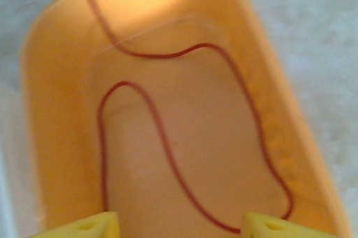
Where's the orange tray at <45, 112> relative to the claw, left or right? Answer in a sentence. The answer is left.
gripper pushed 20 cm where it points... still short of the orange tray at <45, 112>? No
